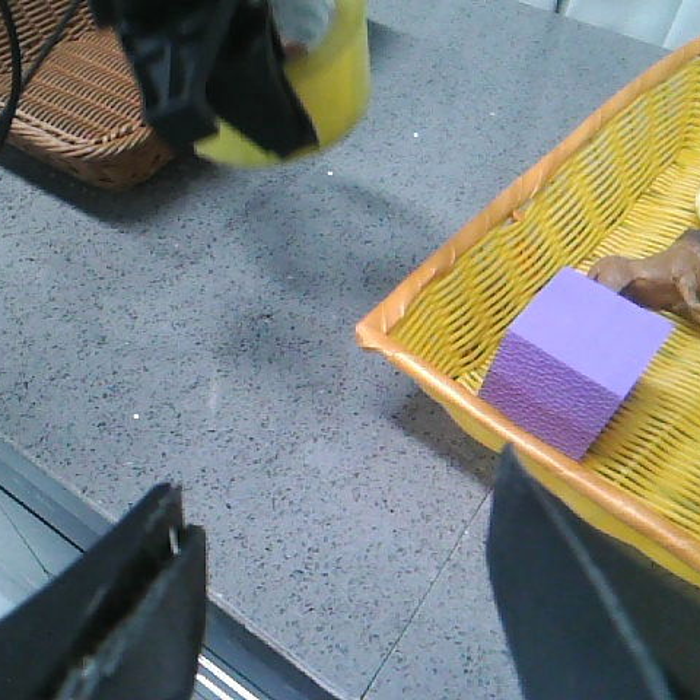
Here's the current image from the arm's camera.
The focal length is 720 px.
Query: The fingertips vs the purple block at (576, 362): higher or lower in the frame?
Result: Lower.
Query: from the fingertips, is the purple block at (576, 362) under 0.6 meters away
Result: Yes.
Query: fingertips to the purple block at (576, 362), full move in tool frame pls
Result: 0.108 meters to the right / 0.056 meters down / 0.203 meters forward.
